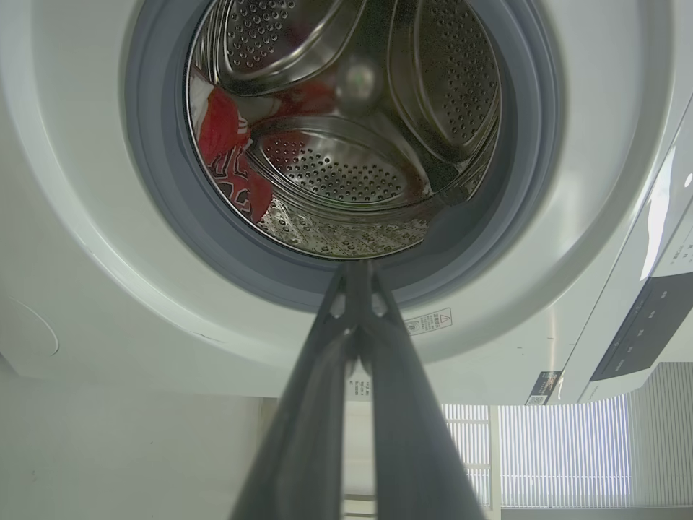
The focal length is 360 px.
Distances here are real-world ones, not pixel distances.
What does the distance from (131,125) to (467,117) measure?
50.6cm

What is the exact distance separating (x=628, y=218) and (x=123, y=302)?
0.49m

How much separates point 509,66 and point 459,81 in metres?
0.38

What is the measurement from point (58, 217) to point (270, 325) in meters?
0.23

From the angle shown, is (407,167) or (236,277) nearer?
(236,277)

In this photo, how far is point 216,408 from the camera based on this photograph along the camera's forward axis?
1.17 m

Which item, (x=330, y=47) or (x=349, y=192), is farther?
(x=349, y=192)

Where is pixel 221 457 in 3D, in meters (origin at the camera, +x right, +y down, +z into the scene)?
(-0.414, 0.658, 1.210)

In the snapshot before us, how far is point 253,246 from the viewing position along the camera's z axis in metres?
0.40

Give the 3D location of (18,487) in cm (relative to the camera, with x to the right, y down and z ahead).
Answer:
(-48.4, 33.5, 52.5)

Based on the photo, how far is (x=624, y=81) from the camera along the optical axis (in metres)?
0.24

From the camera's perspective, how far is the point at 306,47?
0.58 metres

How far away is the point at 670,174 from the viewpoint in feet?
0.85

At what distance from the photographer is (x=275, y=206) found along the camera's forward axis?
698 mm

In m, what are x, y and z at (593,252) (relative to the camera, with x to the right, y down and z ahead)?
(0.219, -0.006, 0.302)

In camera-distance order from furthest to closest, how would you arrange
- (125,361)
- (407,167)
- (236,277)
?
(407,167) → (125,361) → (236,277)

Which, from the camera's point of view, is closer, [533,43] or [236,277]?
[533,43]

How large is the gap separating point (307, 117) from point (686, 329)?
641 mm

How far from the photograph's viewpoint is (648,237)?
0.958 feet

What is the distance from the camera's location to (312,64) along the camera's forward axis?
0.60 m

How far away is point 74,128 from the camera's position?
300 mm

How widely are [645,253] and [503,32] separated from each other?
232 millimetres

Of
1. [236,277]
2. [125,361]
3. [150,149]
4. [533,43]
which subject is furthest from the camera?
[125,361]
